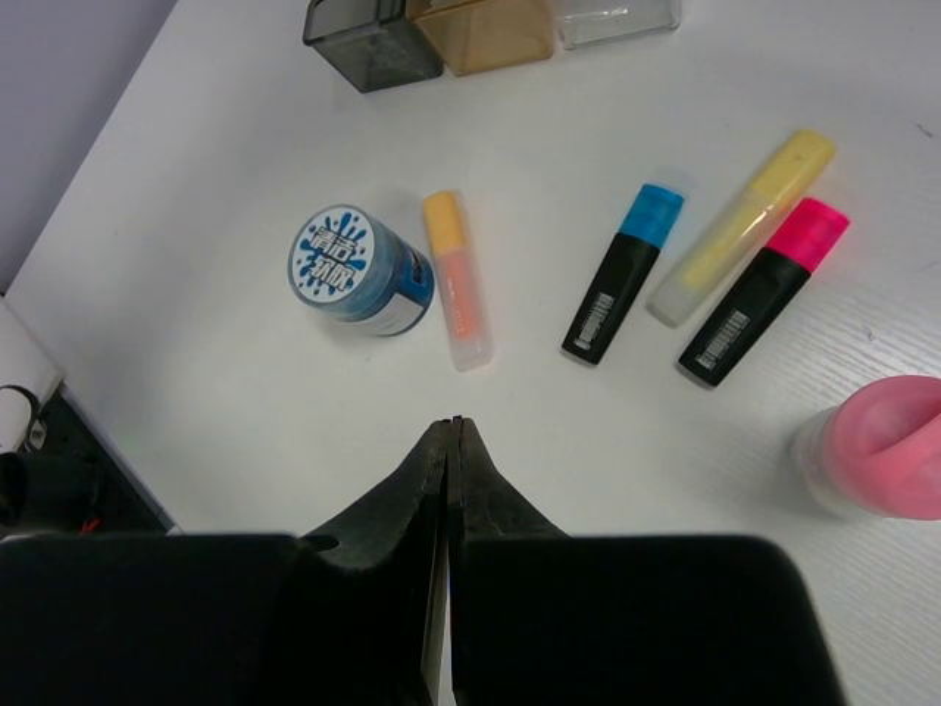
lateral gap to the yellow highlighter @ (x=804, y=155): 6.8 inches to the right
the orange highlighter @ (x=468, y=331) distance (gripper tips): 8.2 inches
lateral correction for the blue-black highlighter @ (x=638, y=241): right
